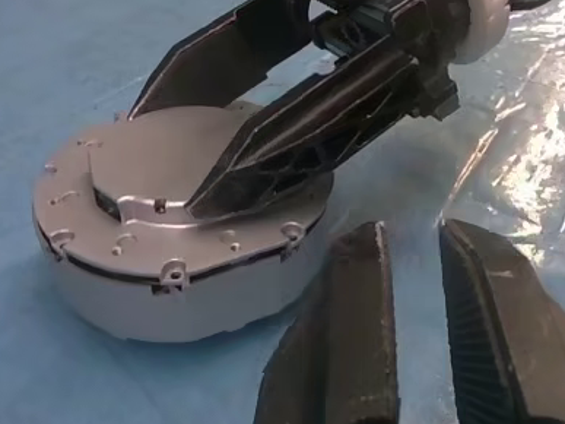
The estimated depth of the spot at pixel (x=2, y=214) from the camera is 234 mm.
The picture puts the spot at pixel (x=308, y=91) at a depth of 156 mm.
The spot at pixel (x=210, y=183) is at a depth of 157 mm.
